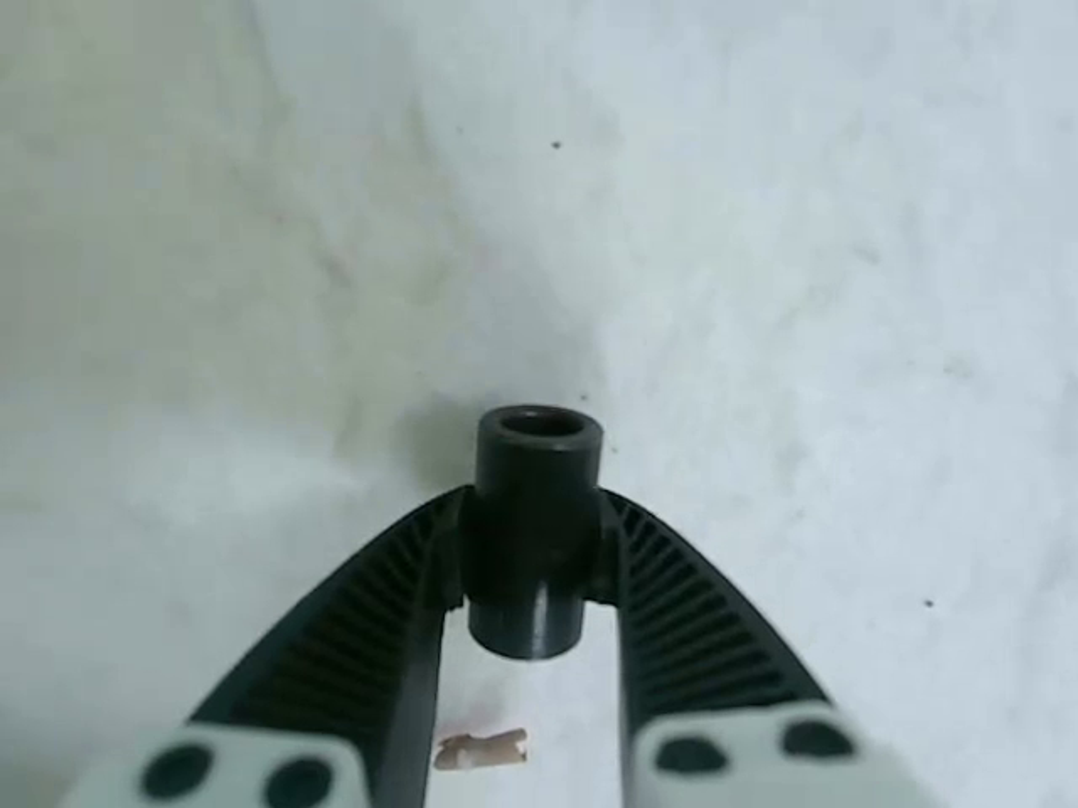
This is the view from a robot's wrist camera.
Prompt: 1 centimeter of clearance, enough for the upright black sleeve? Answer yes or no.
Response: no

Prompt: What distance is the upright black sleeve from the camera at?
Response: about 11.0 centimeters

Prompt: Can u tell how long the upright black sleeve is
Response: about 3.9 centimeters

